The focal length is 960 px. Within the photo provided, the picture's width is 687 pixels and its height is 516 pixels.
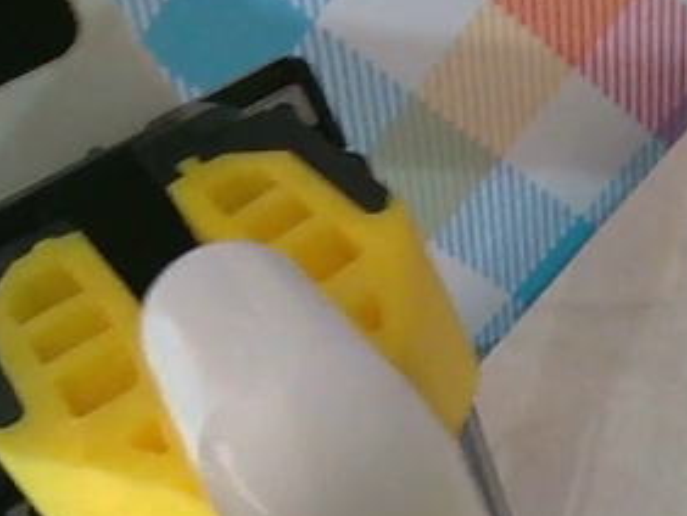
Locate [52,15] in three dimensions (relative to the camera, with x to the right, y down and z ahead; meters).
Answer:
(-0.047, -0.039, 0.165)

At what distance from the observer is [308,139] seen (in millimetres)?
163

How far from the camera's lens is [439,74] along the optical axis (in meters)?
0.703

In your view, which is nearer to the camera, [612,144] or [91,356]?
[91,356]

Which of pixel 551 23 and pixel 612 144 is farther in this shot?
pixel 612 144

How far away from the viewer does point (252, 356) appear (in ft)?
0.339

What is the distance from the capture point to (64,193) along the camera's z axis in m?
0.176

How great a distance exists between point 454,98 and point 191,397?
2.060ft

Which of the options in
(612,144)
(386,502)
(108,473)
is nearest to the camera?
(386,502)

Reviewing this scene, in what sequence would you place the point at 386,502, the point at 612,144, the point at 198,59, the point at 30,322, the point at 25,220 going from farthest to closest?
the point at 612,144, the point at 198,59, the point at 25,220, the point at 30,322, the point at 386,502

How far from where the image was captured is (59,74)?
180mm

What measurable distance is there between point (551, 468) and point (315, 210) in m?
0.497

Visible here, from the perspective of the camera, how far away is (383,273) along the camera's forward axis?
134 mm

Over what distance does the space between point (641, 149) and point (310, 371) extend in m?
0.692

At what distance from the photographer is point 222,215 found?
0.503 feet

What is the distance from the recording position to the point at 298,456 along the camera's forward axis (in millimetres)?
95

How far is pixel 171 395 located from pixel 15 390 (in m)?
0.034

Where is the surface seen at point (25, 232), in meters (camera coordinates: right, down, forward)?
(-0.054, -0.004, 0.174)

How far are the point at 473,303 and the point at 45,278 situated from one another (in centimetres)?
65.8

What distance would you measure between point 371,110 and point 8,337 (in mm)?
585

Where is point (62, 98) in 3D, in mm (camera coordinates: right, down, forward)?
(-51, -29, 184)

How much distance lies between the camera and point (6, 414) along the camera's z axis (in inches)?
5.17

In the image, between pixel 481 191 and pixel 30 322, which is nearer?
pixel 30 322
